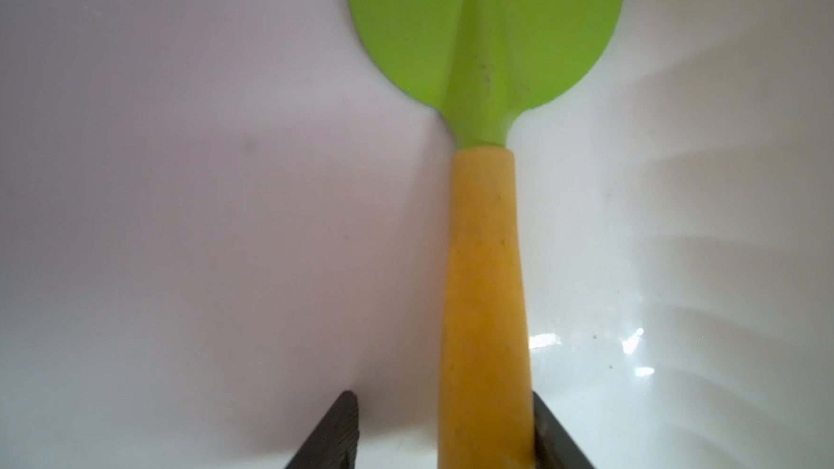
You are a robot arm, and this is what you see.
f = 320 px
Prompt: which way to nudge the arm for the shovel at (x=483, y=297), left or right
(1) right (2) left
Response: (1) right

